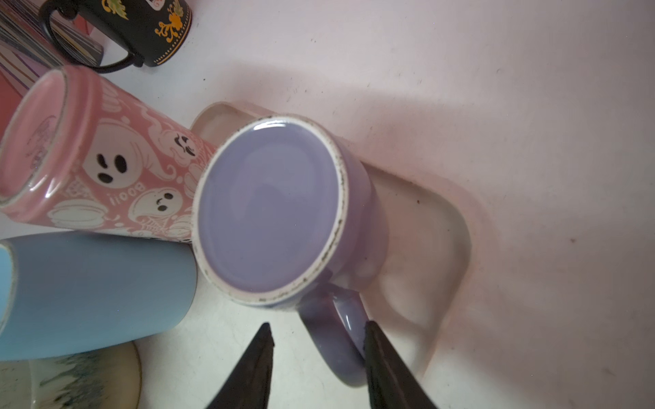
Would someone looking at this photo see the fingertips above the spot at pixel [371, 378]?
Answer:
yes
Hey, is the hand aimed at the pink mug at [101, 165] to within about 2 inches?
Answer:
no
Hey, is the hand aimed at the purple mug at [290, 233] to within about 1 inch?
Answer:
no
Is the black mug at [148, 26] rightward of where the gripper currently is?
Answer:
no
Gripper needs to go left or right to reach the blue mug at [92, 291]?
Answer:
left
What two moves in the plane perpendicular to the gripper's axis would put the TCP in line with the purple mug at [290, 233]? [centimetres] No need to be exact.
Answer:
left: 1 centimetre, then up: 4 centimetres
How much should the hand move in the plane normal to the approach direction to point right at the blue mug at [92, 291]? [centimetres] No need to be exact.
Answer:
left: 13 centimetres; down: 2 centimetres
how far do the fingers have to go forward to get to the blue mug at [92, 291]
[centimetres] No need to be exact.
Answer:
4 centimetres
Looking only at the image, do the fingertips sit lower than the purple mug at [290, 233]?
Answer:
yes
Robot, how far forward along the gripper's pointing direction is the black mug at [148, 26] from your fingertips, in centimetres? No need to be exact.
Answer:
28 centimetres
